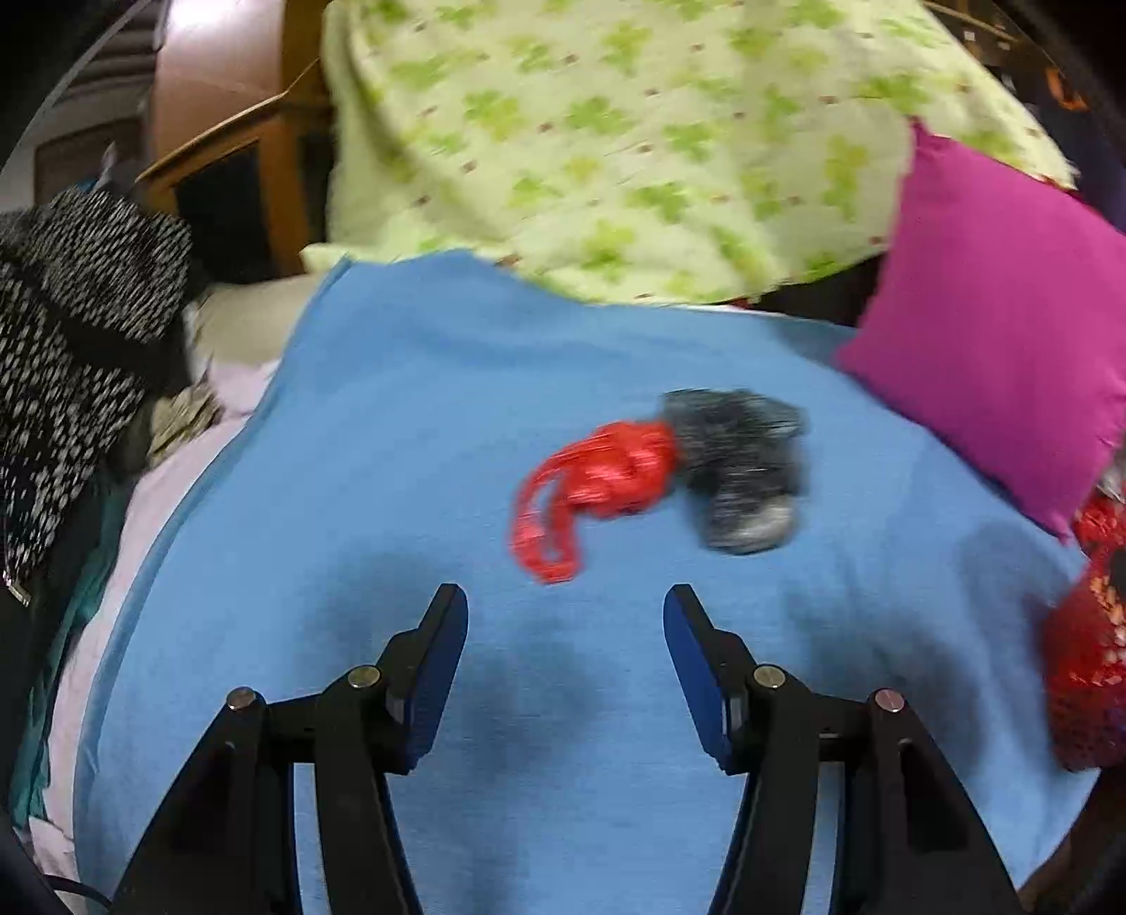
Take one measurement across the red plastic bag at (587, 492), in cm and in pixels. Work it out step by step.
Actual span: about 12.2 cm
Edge pixels: (515, 557), (664, 425)
Span in the image = sqrt((664 - 515)^2 + (557 - 425)^2) = 199 px
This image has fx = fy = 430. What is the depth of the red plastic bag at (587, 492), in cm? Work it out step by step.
Distance = focal length * actual span / span in the image = 430 * 12.2 / 199 = 26.4 cm
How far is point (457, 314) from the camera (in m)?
0.459
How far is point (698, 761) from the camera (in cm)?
15.8
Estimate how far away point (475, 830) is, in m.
0.136
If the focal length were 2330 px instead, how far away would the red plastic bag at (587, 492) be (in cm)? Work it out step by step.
Distance = focal length * actual span / span in the image = 2330 * 12.2 / 199 = 142.8 cm
